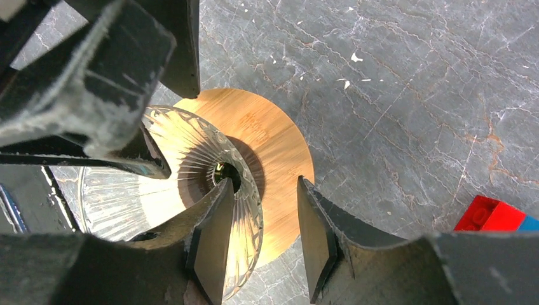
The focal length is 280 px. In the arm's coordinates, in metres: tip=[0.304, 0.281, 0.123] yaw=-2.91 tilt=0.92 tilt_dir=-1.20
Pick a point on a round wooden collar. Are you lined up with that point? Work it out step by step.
Round wooden collar: pixel (262, 133)
Going straight down, the gripper lands at: (271, 181)
Error right in the picture ~ -0.005 m
Error up in the picture ~ 0.030 m
Picture right, in the arm's axes = (cos(yaw), sin(yaw)) = (cos(-2.91), sin(-2.91)) = (-0.973, -0.230)
Picture up, in the arm's axes = (-sin(yaw), cos(yaw)) = (0.230, -0.973)
Move = error right * picture right + error up * picture up = -0.005 * (-0.973, -0.230) + 0.030 * (0.230, -0.973) = (0.012, -0.028) m
Goal = tip + move = (0.304, 0.281) + (0.012, -0.028) = (0.316, 0.253) m
Length of the move = sqrt(0.012**2 + (-0.028)**2) = 0.030 m
Lined up (within 0.02 m)? 0.030 >= 0.02, so no
